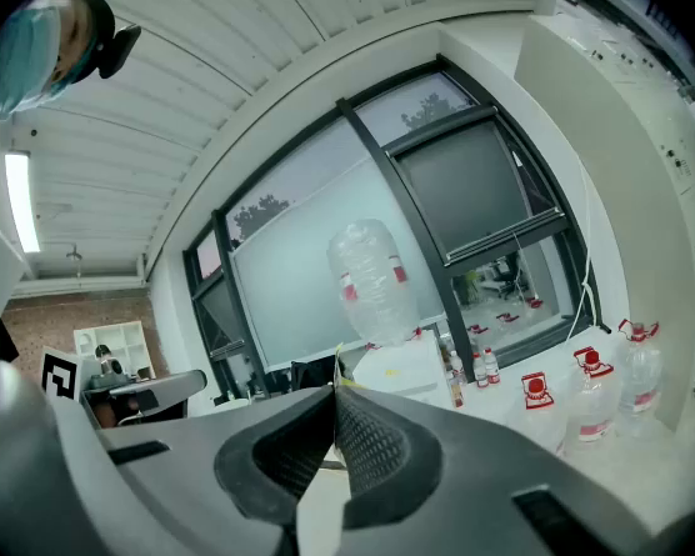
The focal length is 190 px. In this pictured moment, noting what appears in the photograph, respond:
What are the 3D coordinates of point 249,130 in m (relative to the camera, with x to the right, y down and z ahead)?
(-0.862, -1.367, 1.358)

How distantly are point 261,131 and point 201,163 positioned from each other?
2.534ft

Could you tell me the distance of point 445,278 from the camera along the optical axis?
1.059 metres

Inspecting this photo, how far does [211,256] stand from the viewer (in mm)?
2163

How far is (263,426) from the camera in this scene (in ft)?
0.184

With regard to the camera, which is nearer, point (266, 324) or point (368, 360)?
point (368, 360)

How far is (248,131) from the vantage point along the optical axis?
1.362m

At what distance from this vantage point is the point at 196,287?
7.312 feet

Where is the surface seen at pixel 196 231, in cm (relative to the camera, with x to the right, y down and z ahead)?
(-207.4, -68.1, 214.2)

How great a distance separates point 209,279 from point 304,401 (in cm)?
251.8

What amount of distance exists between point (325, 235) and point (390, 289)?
95.3cm

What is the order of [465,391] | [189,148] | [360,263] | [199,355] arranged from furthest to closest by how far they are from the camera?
[199,355] > [189,148] > [465,391] > [360,263]

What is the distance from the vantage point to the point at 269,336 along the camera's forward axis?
1691 millimetres

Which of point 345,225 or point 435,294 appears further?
point 345,225

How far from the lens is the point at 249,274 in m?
1.805

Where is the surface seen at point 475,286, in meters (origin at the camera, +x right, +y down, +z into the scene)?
(0.886, 0.049, 1.179)

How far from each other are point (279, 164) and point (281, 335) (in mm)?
1693

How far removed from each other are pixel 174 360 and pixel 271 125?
3.274 metres

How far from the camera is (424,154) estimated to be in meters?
1.158

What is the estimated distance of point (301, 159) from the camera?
62.35 inches

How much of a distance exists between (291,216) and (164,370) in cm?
331.8

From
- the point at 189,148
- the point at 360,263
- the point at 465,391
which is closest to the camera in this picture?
the point at 360,263

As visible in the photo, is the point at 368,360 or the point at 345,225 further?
the point at 345,225
